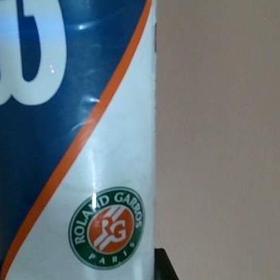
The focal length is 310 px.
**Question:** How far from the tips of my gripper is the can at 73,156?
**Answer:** 9.1cm

